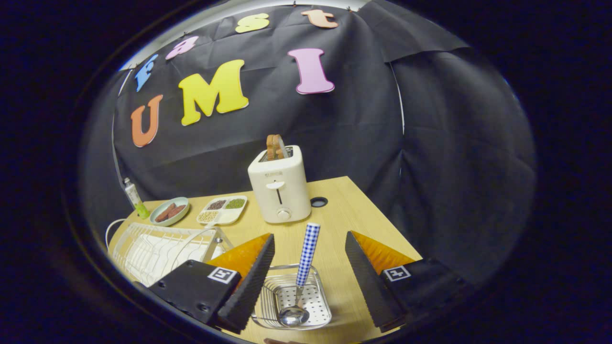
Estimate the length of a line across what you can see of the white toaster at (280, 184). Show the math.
True size ≈ 11.6 cm
Edge pixels: (253, 190), (305, 180)
Size in pixels = √((305 - 253)² + (190 - 180)²) = 53 px
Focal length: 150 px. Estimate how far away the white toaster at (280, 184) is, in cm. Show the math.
Distance = focal length × true size / size in pixels = 150 × 11.6 / 53 = 32.8 cm
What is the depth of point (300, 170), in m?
0.319
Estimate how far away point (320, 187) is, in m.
0.554
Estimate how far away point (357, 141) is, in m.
0.647
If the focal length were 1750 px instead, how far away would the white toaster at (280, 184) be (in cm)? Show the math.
Distance = focal length × true size / size in pixels = 1750 × 11.6 / 53 = 383.0 cm
